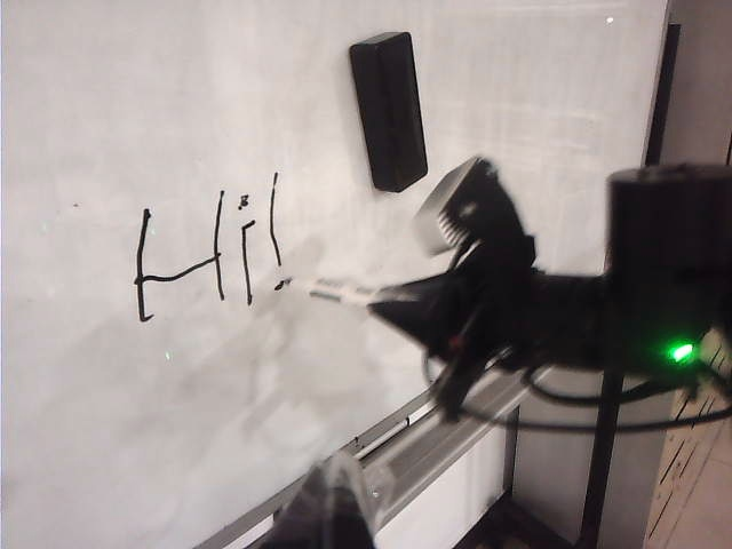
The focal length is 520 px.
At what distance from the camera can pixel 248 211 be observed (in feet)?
1.236

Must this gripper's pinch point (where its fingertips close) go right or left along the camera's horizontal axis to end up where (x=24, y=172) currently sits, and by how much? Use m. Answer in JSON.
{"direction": "left", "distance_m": 0.171}

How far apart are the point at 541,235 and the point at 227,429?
21.05 inches

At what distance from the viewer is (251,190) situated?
0.374 meters

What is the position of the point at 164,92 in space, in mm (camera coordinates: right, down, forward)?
(-126, -110, 311)

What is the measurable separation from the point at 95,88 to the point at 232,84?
0.087 meters

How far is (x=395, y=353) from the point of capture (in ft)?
1.873

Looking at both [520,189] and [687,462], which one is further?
[687,462]

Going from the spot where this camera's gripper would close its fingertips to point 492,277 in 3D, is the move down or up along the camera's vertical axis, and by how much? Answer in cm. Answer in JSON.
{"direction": "up", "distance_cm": 3.7}

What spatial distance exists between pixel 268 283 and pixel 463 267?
0.162m

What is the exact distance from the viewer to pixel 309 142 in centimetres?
40.4

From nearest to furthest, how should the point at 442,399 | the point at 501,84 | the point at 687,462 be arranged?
the point at 442,399 → the point at 501,84 → the point at 687,462

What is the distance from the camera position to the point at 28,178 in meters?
0.269

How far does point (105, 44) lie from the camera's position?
0.281 m

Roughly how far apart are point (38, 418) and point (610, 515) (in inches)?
58.67

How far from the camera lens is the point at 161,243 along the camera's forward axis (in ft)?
1.093

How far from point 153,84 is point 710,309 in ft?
1.044

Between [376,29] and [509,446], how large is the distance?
146.1 centimetres

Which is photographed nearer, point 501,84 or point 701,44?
point 501,84

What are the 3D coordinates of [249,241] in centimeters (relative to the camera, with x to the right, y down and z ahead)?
(-9.3, -2.5, 38.4)

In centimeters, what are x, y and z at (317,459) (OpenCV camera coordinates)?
(-5.8, 18.2, 51.6)

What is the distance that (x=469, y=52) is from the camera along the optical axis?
1.730 feet

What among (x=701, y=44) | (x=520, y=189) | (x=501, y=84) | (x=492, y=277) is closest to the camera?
(x=492, y=277)

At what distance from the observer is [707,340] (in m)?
0.248

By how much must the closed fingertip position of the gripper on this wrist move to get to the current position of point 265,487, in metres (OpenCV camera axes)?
(-0.090, 0.153, 0.375)

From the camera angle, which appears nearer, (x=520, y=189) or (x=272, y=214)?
(x=272, y=214)

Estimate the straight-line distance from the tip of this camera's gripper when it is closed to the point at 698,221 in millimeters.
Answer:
212
